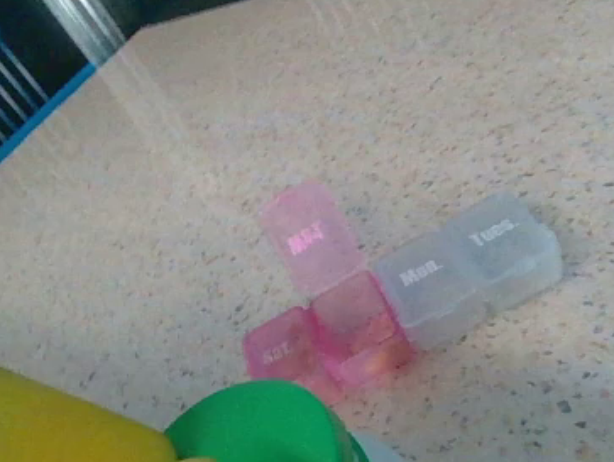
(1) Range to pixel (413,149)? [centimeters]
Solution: 31.5
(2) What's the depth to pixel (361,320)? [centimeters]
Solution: 24.4
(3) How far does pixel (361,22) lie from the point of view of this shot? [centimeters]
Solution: 44.5
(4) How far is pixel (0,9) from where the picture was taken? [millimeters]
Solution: 743
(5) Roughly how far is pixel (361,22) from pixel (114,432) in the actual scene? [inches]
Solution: 15.4
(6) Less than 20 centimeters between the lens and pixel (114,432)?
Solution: yes
